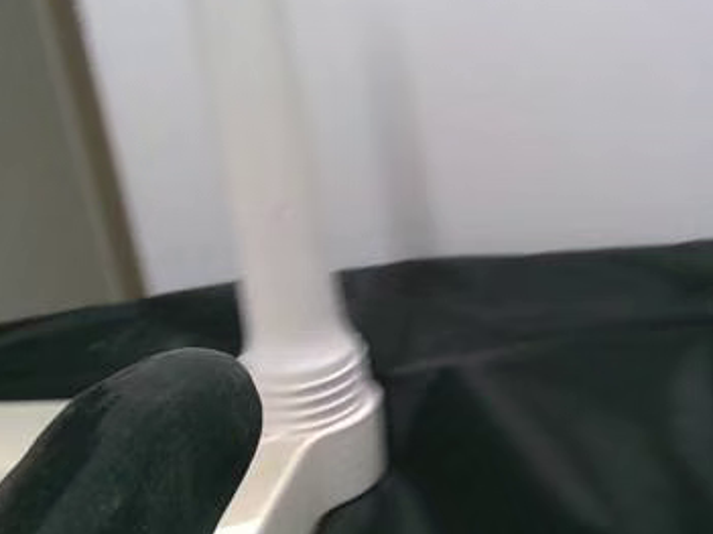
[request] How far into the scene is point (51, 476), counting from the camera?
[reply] 7.0 centimeters.
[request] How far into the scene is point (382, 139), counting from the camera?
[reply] 52.7 centimeters.
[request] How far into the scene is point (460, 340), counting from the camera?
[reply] 47.9 centimeters.
